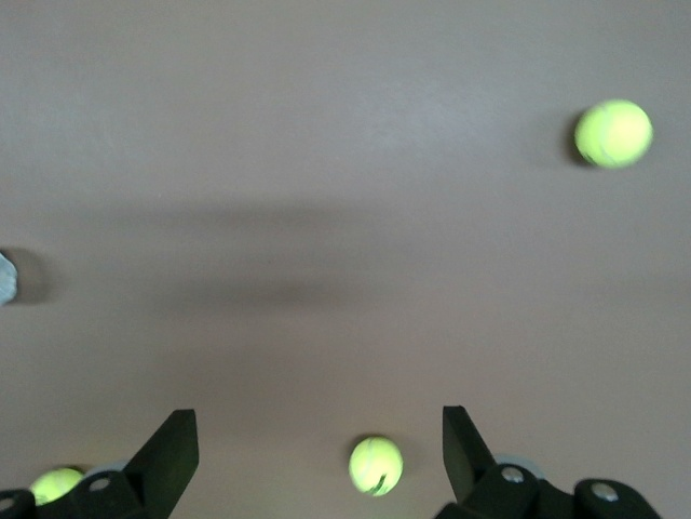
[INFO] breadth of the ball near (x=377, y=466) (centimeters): 6.8
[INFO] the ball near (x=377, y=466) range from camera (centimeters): 52.2
